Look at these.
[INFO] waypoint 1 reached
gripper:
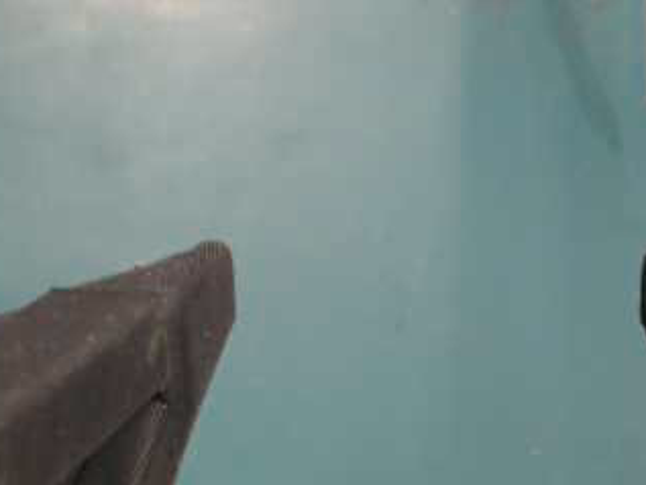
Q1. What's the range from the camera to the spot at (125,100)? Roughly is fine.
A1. approximately 348 mm

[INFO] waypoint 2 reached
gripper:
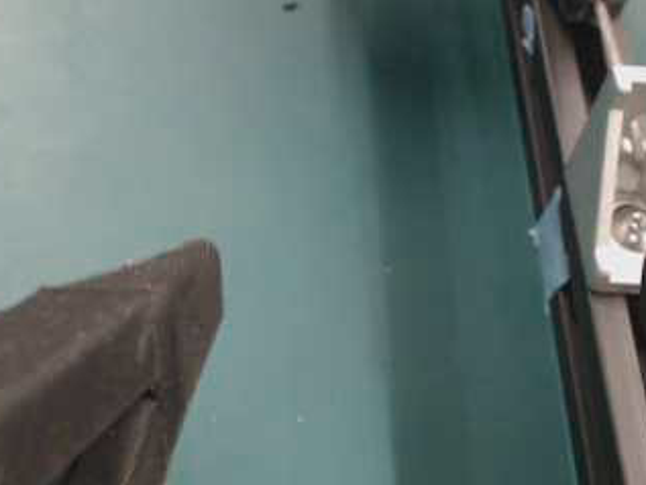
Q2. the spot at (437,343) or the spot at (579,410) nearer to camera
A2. the spot at (579,410)

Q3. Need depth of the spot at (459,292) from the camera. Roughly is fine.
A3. approximately 259 mm

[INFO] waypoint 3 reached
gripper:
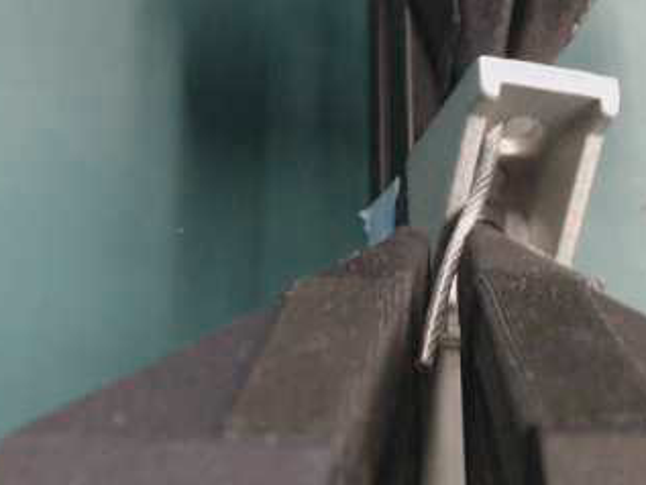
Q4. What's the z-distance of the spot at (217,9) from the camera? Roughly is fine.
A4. approximately 225 mm

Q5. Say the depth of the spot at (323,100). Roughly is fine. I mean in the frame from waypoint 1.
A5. approximately 347 mm

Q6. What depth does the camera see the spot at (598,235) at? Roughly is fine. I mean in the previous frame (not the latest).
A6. approximately 216 mm

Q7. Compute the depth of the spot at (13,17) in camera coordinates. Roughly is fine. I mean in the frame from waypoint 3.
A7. approximately 214 mm

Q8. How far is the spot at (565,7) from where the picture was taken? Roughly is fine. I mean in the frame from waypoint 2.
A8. approximately 249 mm

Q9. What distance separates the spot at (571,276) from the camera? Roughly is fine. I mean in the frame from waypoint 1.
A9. approximately 315 mm

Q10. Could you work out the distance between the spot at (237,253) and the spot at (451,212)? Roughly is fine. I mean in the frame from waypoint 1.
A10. approximately 55 mm

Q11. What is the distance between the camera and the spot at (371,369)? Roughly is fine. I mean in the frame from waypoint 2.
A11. approximately 245 mm

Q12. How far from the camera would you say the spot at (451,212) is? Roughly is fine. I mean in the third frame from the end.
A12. approximately 326 mm

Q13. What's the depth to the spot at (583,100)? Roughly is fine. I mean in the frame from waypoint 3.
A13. approximately 158 mm

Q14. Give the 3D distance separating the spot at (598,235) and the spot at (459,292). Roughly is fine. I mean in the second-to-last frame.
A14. approximately 48 mm

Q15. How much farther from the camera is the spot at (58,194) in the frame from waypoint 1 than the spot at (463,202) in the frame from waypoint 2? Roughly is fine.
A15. 57 mm

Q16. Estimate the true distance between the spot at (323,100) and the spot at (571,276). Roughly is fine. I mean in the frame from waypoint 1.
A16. approximately 83 mm

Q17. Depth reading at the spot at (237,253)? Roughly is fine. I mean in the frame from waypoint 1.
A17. approximately 320 mm

